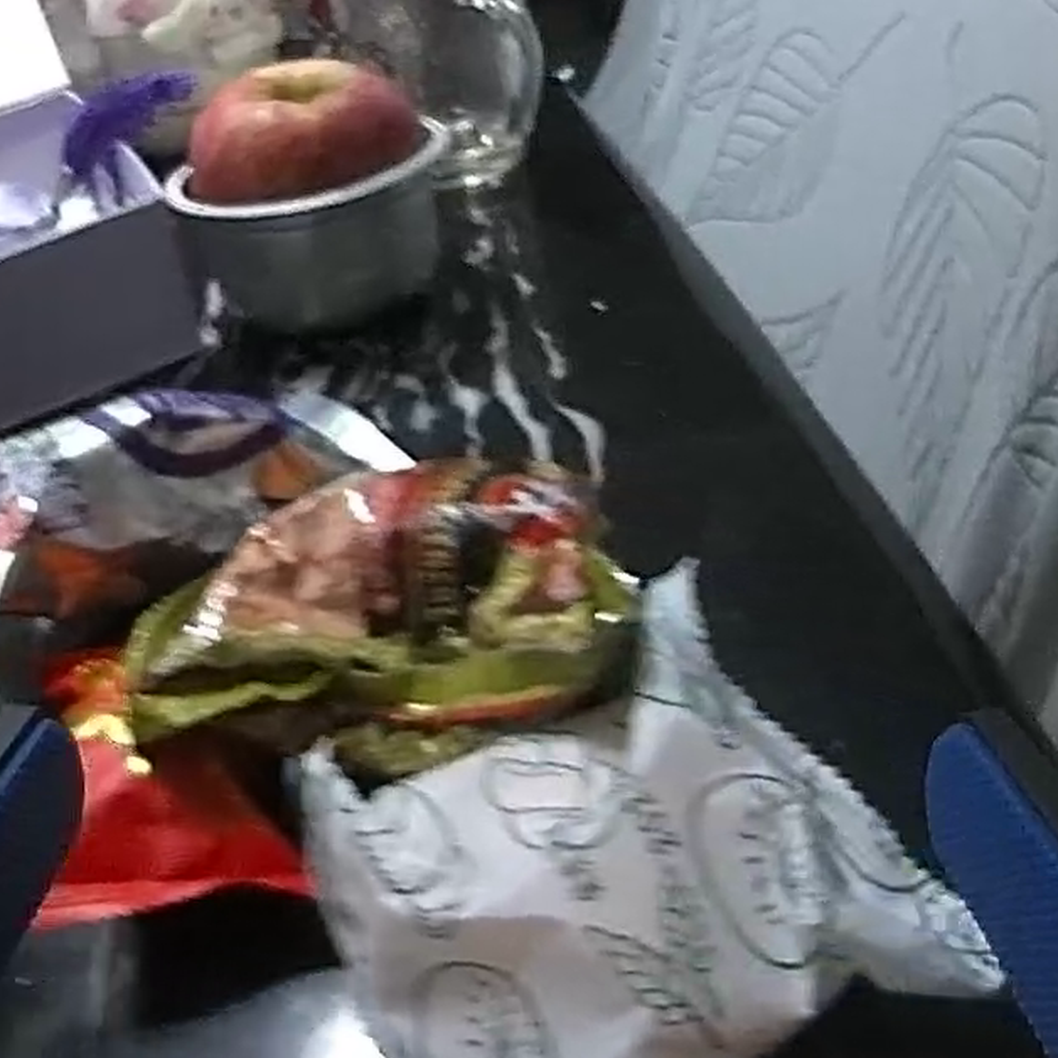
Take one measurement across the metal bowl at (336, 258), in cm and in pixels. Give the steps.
Real size ≈ 8.1 cm
Opposite edges: (196, 259), (436, 215)
Apparent size = sqrt((436 - 196)^2 + (259 - 215)^2) = 244 px
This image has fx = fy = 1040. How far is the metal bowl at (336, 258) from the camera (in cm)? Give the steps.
Depth = focal length * real size / apparent size = 1040 * 8.1 / 244 = 34.5 cm
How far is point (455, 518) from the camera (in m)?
0.181
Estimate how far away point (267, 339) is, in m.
0.355
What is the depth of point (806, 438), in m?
0.278
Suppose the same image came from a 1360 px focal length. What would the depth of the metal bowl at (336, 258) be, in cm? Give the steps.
Depth = focal length * real size / apparent size = 1360 * 8.1 / 244 = 45.1 cm
